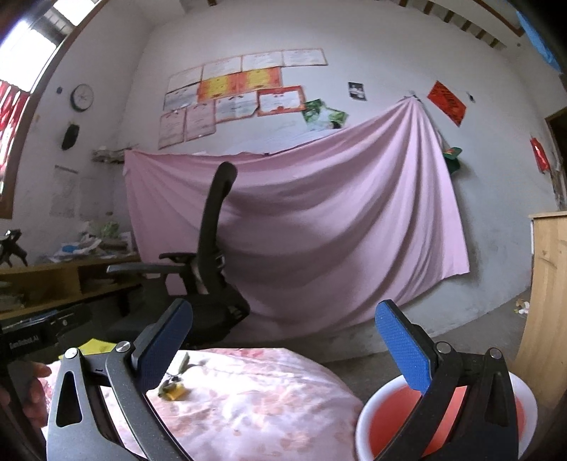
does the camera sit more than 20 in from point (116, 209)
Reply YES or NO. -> YES.
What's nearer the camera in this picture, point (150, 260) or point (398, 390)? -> point (398, 390)
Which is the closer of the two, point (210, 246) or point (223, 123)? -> point (210, 246)
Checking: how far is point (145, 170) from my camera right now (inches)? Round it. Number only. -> 41
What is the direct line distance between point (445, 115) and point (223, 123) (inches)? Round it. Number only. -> 60
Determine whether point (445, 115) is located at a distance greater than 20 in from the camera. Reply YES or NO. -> YES.
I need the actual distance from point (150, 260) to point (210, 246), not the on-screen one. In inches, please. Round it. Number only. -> 24
